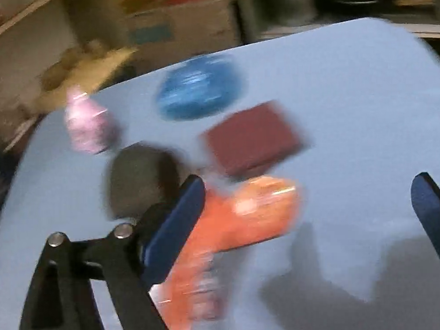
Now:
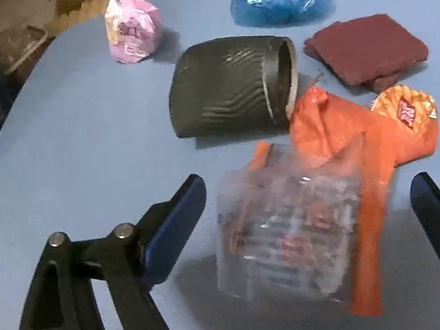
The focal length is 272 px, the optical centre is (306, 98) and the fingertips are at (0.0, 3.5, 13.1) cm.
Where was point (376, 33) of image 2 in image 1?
[252, 127]
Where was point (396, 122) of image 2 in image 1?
[245, 211]
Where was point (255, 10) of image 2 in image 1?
[172, 109]
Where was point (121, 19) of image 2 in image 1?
[77, 124]
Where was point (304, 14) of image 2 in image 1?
[213, 105]
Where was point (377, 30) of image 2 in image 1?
[254, 123]
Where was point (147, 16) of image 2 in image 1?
[97, 119]
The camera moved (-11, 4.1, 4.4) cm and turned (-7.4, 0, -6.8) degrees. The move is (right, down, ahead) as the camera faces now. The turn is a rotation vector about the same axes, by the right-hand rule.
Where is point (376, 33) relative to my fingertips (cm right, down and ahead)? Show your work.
In image 1: (252, 127)
Lens distortion: small
With the camera's turn undone = (252, 127) rotated by (7.4, 0, 6.8) degrees = (251, 85)
Parallax in x = 251 - 376 = -125 px
Pixels from centre = 251 - 306 = -55 px
Depth = (focal length · move right - pixels from centre · move ahead) / parallax = (272 · (-11) - (-55) · 4.4) / (-125) = (-2992 - (-242)) / (-125) = -2750 / (-125) = 22.0 cm
Right of the camera ≈ 5.9 cm
Down from the camera ≈ -5.5 cm
Offset = (right, down, depth) - fingertips = (5.9, -5.5, 22.0) - (0.0, 3.5, 13.1) = (5.9, -9.0, 8.9) cm
If I closed now, would that point be between the fingertips? no
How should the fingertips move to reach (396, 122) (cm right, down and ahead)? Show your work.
In image 1: (245, 211)
Lens distortion: significant, but it mostly cancels in the depth
With the camera's turn undone = (245, 211) rotated by (7.4, 0, 6.8) degrees = (237, 164)
Parallax in x = 237 - 396 = -159 px
Pixels from centre = 237 - 306 = -69 px
Depth = (focal length · move right - pixels from centre · move ahead) / parallax = (272 · (-11) - (-69) · 4.4) / (-159) = (-2992 - (-303.6)) / (-159) = -2688.4 / (-159) = 16.9 cm
Right of the camera ≈ 5.8 cm
Down from the camera ≈ 1.5 cm
Offset = (right, down, depth) - fingertips = (5.8, 1.5, 16.9) - (0.0, 3.5, 13.1) = (5.8, -2.0, 3.8) cm
If I closed now, would that point be between the fingertips? no
